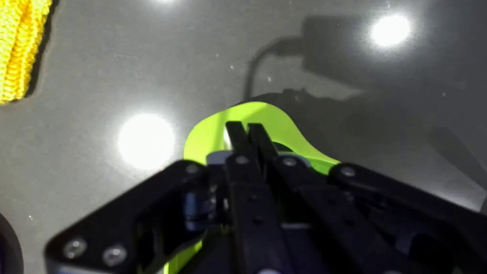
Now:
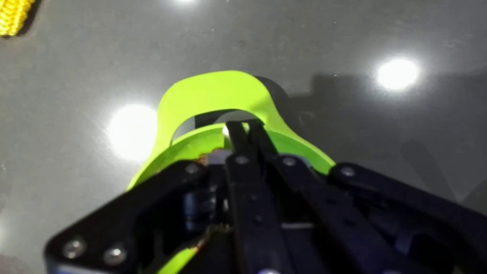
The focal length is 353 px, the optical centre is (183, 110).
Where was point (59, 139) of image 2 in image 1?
[87, 191]
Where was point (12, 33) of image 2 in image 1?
[20, 96]
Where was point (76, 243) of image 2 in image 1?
on the gripper
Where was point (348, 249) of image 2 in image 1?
on the gripper
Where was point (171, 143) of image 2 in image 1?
hidden
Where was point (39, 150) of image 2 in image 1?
[69, 206]
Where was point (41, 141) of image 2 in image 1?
[69, 197]
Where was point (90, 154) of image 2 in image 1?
hidden
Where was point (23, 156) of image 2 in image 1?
[55, 214]
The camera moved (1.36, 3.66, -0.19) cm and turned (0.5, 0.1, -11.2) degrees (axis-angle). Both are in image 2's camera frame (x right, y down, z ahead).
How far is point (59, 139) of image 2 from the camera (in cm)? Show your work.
In image 1: (87, 191)
Lens distortion: small
Corrected for the turn = (87, 191) rotated by (-0.5, -0.1, 11.2) degrees = (72, 174)
Shift in y = 174 - 139 = 35 px
Pixels from centre = 174 - 110 = 64 px
Depth = (focal length * move down - pixels from centre * move ahead) / shift = (353 * 3.66 - 64 * (-0.19)) / 35 = (1291.98 - (-12.16)) / 35 = 1304.14 / 35 = 37.3 cm
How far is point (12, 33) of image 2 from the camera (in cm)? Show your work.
In image 1: (20, 96)
Lens distortion: small
Corrected for the turn = (20, 96) rotated by (-0.5, -0.1, 11.2) degrees = (25, 68)
Shift in y = 68 - 33 = 35 px
Pixels from centre = 68 - 110 = -42 px
Depth = (focal length * move down - pixels from centre * move ahead) / shift = (353 * 3.66 - (-42) * (-0.19)) / 35 = (1291.98 - 7.98) / 35 = 1284 / 35 = 36.7 cm
